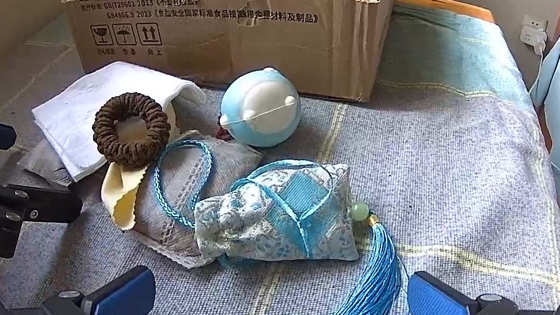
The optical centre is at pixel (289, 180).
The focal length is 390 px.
Input: Determine the vector, in centimeters, from the camera's origin to the blue sachet, with components along x right, y down, z forward.
Output: (-0.1, 1.7, 17.1)
Input: Please provide the camera-relative position of the brown scrunchie as an (x, y, z) triple in centimeters, using the convention x right, y down, z forward.
Output: (-8.5, -2.9, 21.0)
Input: Measured from the camera, what are the coordinates of the round blue toy along x right, y down, z forward? Please use centimeters.
Output: (-1.2, -4.0, 21.1)
